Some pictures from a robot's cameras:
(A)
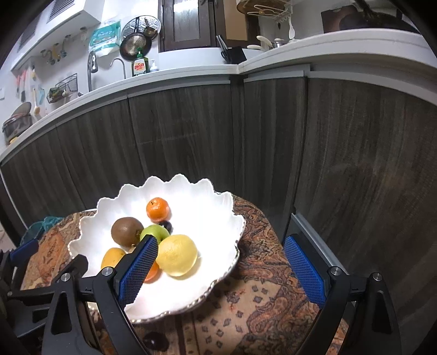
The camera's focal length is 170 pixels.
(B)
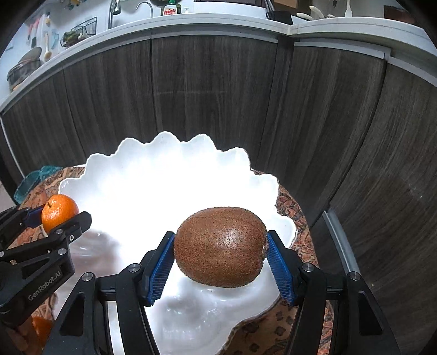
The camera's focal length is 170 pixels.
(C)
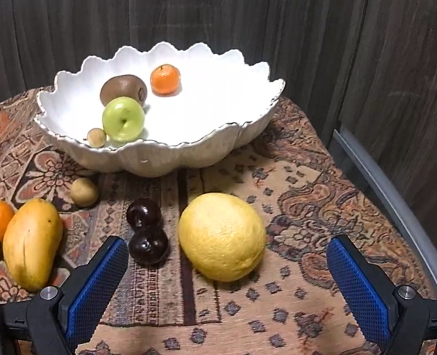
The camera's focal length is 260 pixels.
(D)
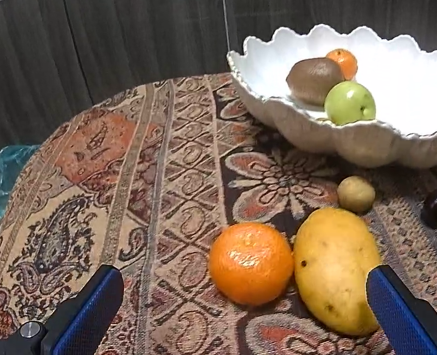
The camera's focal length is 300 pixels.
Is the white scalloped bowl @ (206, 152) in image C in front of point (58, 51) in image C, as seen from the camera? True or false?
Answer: true
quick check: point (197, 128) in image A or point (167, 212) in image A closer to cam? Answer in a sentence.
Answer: Point (167, 212) in image A is closest.
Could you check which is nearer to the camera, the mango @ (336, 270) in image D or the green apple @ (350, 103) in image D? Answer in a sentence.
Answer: The nearer one is the mango.
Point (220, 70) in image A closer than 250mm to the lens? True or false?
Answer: false
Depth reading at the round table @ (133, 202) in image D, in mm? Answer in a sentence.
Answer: It's roughly 230mm from the lens.
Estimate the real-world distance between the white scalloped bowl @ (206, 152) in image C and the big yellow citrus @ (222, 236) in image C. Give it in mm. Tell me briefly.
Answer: About 79mm, straight-line.
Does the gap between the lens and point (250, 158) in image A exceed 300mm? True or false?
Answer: true
